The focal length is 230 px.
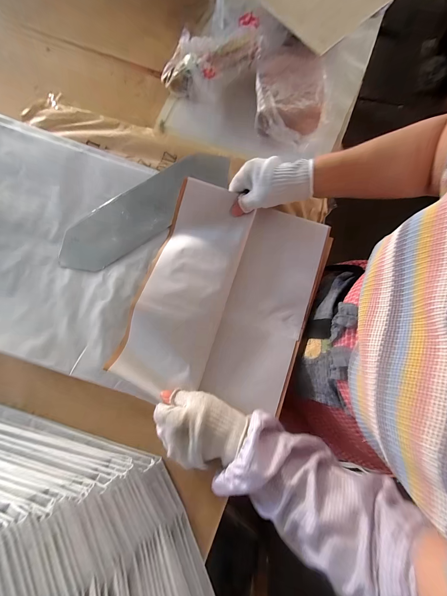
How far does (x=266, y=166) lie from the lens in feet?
1.105

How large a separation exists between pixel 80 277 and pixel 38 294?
6.7 centimetres

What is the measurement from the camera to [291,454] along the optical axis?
27.0cm

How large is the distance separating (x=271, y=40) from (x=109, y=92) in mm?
336

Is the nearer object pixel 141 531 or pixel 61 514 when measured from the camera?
pixel 61 514

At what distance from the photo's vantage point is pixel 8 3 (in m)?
0.517

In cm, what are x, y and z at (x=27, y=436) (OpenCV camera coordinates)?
(-26.7, 18.9, 30.9)

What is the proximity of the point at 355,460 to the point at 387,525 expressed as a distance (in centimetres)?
17.7

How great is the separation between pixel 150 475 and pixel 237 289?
29.7 cm

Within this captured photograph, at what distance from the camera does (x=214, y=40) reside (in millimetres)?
436

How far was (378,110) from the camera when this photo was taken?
128.2 centimetres

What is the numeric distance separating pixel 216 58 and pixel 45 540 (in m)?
0.717

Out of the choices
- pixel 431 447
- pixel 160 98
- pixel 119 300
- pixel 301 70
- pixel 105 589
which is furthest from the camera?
pixel 160 98

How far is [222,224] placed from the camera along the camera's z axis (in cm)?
39.4

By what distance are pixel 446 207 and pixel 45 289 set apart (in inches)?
20.59

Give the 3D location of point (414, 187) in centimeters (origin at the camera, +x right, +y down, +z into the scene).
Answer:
(27.5, -15.8, 32.6)

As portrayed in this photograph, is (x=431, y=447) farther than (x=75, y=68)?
No

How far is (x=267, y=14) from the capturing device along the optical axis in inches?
16.10

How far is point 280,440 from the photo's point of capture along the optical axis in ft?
0.899

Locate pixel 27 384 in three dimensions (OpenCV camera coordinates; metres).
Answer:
(-0.301, 0.132, 0.349)

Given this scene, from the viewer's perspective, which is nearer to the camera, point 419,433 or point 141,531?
point 419,433

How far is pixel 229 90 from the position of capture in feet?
1.495

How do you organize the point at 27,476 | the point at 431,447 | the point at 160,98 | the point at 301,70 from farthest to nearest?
the point at 160,98, the point at 301,70, the point at 27,476, the point at 431,447
